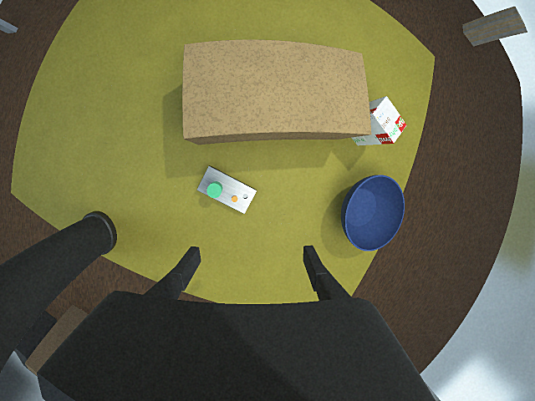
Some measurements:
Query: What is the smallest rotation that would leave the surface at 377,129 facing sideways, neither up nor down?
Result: 0°.
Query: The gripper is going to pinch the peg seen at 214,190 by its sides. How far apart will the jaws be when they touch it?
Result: 2cm.
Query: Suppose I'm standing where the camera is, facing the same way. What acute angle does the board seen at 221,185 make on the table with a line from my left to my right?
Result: 29°.
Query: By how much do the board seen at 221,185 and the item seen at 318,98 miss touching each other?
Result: 4cm.
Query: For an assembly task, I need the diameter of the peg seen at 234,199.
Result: 1cm.
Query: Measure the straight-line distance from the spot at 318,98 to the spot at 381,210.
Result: 29cm.
